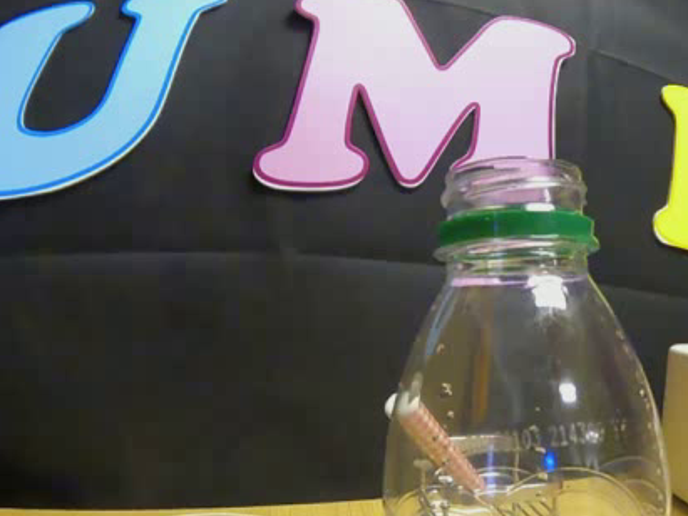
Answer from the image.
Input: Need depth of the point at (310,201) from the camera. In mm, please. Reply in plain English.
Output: The depth of the point at (310,201) is 536 millimeters.
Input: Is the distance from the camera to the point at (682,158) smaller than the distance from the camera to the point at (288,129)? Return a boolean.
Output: false
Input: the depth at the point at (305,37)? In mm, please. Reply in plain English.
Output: From the look of it, the point at (305,37) is 562 millimeters from the camera.
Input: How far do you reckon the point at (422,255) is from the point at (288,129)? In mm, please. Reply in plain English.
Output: The point at (422,255) and the point at (288,129) sit about 202 millimeters from each other.
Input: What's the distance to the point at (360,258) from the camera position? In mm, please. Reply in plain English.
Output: Relative to the camera, the point at (360,258) sits at a depth of 537 millimeters.
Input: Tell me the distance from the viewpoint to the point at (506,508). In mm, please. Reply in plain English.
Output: The point at (506,508) is at a depth of 78 millimeters.
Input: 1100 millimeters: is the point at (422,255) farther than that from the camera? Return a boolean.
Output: false
